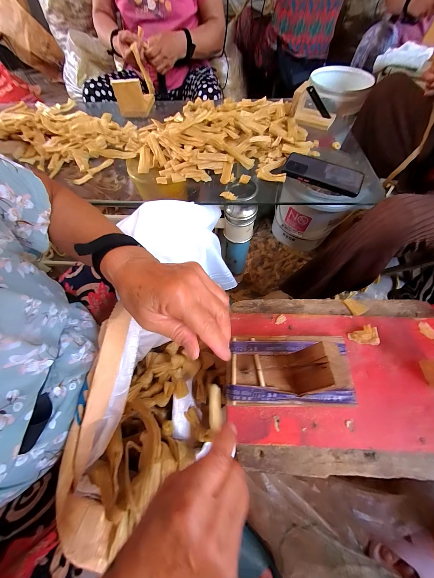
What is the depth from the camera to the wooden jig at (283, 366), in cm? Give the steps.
Opposite edges: (228, 371), (351, 372)
True span across the line of sight ≈ 14.7 cm
Span in pixels = √((351 - 228)² + (372 - 371)²) = 123 px
Focal length ≈ 200 px
Distance = focal length × true span / span in pixels = 200 × 14.7 / 123 = 23.9 cm
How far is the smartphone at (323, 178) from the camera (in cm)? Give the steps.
Opposite edges: (285, 162), (361, 187)
True span across the line of sight ≈ 17.7 cm
Span in pixels = √((361 - 285)² + (187 - 162)²) = 80 px
Distance = focal length × true span / span in pixels = 200 × 17.7 / 80 = 44.2 cm
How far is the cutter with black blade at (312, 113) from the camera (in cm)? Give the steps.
Opposite edges: (295, 90), (326, 130)
True span across the line of sight ≈ 13.6 cm
Span in pixels = √((326 - 295)² + (130 - 90)²) = 51 px
Distance = focal length × true span / span in pixels = 200 × 13.6 / 51 = 53.3 cm
